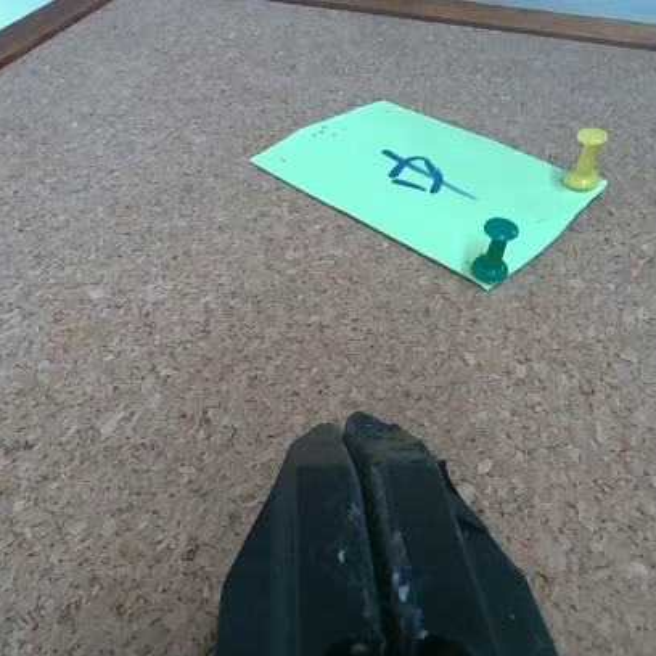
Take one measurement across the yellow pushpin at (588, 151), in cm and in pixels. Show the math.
True size ≈ 1.4 cm
Edges: (578, 189), (596, 128)
Size in the image = sqrt((596 - 578)^2 + (189 - 128)^2) = 64 px
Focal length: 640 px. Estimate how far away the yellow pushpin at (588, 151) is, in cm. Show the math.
Distance from the camera = focal length * true size / size in the image = 640 * 1.4 / 64 = 14.0 cm
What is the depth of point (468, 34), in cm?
22.6
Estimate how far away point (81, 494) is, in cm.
10.4
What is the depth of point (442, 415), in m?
0.113
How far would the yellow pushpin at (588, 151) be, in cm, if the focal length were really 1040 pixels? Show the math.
Distance from the camera = focal length * true size / size in the image = 1040 * 1.4 / 64 = 22.8 cm
